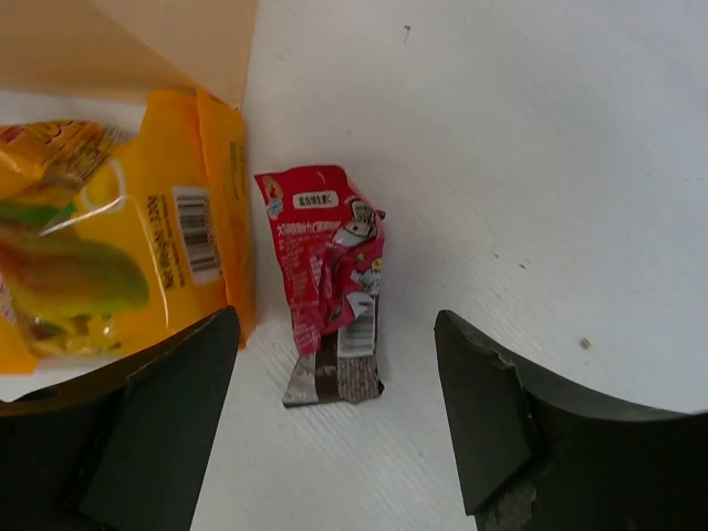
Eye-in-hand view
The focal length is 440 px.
how far is the red-pink snack packet seen at (x=325, y=227) away from the gripper tips
Answer: approx. 3.2 in
gripper has to go right for the yellow snack packet seen at (x=126, y=240)?
Answer: no
How far forward of the tool tip is the yellow snack packet seen at (x=126, y=240), along the tool axis?
Answer: approx. 1.9 in
